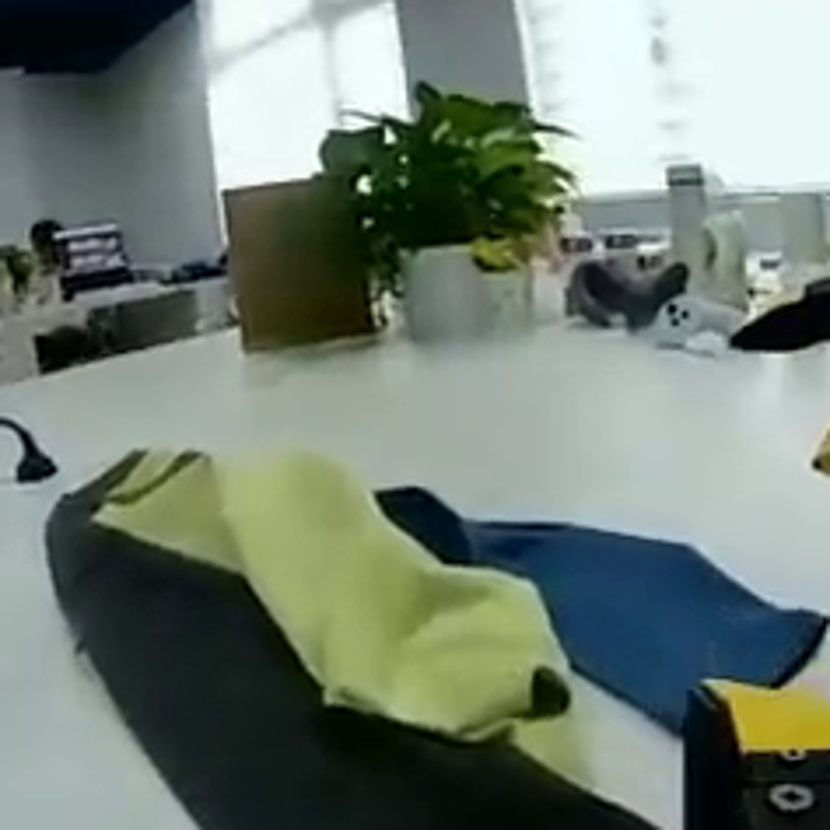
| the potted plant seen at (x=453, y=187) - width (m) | 0.307 |
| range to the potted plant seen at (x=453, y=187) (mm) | 976 |
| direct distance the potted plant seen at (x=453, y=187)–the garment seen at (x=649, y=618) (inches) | 31.1 |
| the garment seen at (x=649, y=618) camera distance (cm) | 27.4 |
